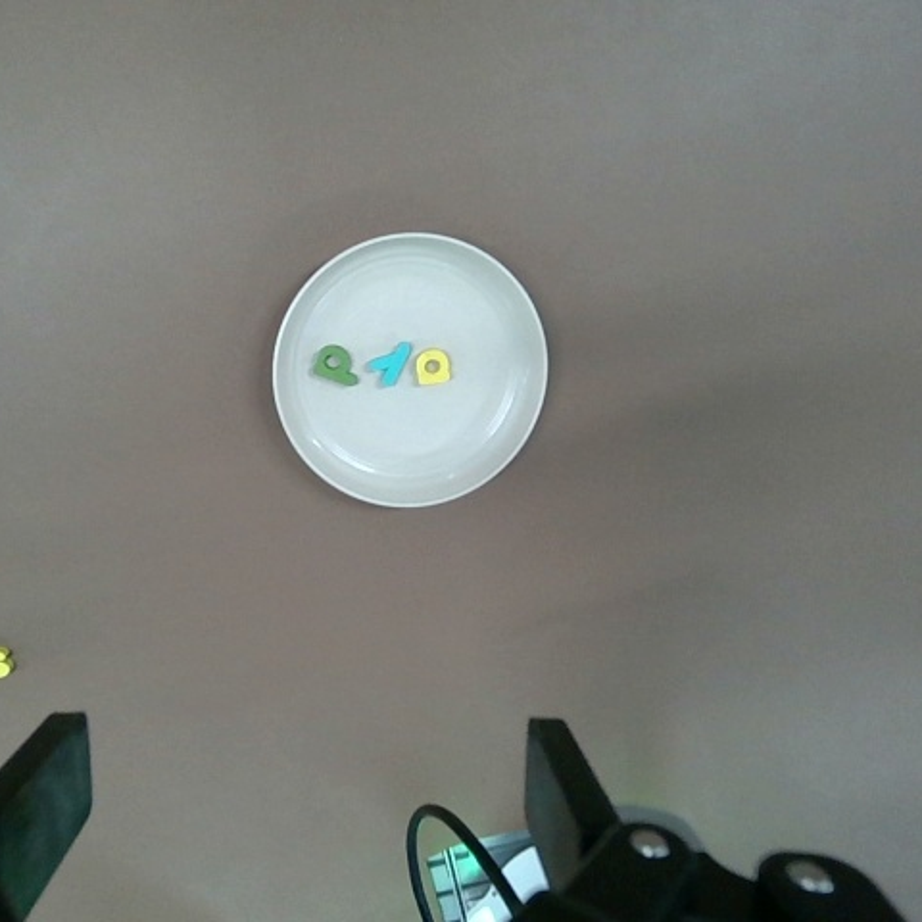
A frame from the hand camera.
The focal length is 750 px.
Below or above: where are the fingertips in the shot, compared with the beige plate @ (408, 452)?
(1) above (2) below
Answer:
(2) below
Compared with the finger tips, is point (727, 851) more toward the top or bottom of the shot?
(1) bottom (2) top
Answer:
(1) bottom
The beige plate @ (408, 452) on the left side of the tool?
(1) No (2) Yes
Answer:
(1) No
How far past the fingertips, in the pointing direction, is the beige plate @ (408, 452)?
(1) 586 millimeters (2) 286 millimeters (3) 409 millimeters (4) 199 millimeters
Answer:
(3) 409 millimeters
